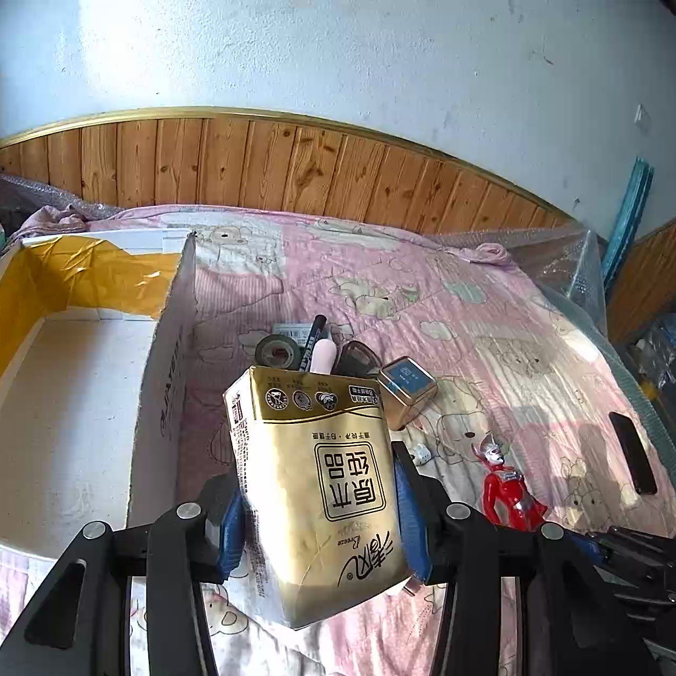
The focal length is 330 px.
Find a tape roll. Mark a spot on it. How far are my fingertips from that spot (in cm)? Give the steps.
Where the fingertips would meet: at (322, 448), depth ≈ 13.1 cm
Tape roll: at (274, 351), depth ≈ 35.8 cm
Forward = object depth - fingertip depth = 35.8 - 13.1 = 22.7 cm
Right of the fingertips ≈ -5.3 cm
Down from the fingertips ≈ -4.7 cm
Distance = √(forward² + right² + down²) = √(22.7² + (-5.3)² + (-4.7)²) = 23.8 cm
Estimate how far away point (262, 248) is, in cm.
54.6
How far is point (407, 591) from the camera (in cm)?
20.9
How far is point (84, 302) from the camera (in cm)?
31.8
